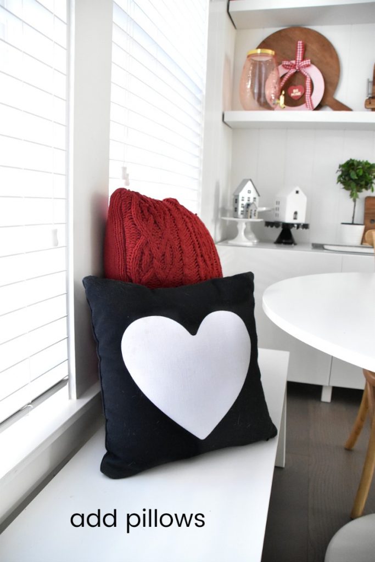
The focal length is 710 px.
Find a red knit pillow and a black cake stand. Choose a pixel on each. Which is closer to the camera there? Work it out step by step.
Red knit pillow: at (157, 242), depth ≈ 210.0 cm
Black cake stand: at (286, 231), depth ≈ 330.2 cm
Comparison: 210.0 < 330.2
Closer: red knit pillow
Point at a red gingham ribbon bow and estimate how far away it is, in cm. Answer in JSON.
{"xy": [301, 69], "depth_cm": 327.3}
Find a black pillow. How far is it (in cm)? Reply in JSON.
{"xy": [176, 371], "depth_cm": 190.5}
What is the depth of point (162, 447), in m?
1.89
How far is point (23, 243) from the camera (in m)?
1.85
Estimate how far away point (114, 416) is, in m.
1.90
